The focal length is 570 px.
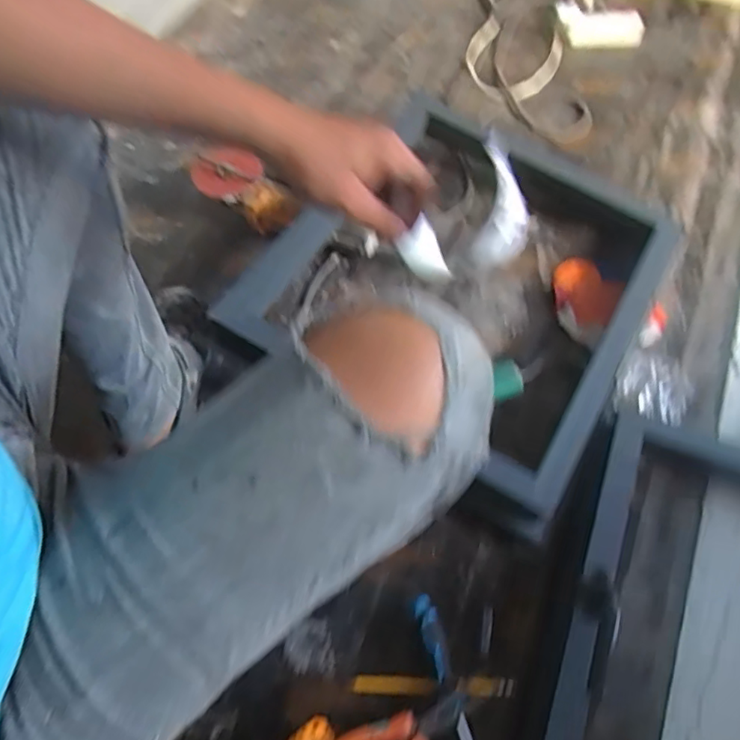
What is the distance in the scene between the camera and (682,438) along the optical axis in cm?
69.4

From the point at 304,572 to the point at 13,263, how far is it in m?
0.34

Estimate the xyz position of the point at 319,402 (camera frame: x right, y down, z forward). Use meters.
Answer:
(-0.026, 0.017, 0.295)

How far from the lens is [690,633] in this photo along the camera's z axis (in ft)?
2.04

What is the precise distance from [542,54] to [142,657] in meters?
1.28

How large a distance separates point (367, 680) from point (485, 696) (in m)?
0.13

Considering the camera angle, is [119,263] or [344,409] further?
[119,263]

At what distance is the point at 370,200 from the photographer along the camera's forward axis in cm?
41.8

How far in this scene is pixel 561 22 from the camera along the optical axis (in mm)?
1237

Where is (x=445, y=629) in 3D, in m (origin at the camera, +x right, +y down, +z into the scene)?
(0.086, 0.294, 0.633)

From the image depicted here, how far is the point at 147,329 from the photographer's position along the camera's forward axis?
668mm

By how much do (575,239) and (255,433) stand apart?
86.9cm

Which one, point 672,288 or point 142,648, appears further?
point 672,288

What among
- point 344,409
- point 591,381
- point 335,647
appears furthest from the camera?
point 591,381

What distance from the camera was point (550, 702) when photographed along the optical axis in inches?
22.99

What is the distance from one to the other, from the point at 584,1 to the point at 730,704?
128.9 centimetres

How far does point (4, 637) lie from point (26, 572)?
0.03 metres

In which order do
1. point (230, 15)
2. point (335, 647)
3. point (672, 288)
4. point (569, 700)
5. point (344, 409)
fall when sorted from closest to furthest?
point (344, 409)
point (569, 700)
point (335, 647)
point (672, 288)
point (230, 15)

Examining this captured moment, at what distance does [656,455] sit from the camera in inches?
27.64

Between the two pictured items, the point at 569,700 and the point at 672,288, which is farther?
the point at 672,288

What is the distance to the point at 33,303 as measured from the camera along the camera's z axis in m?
0.47

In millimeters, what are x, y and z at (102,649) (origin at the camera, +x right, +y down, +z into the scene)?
(-137, 143, 297)

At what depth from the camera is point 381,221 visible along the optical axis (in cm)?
42.8
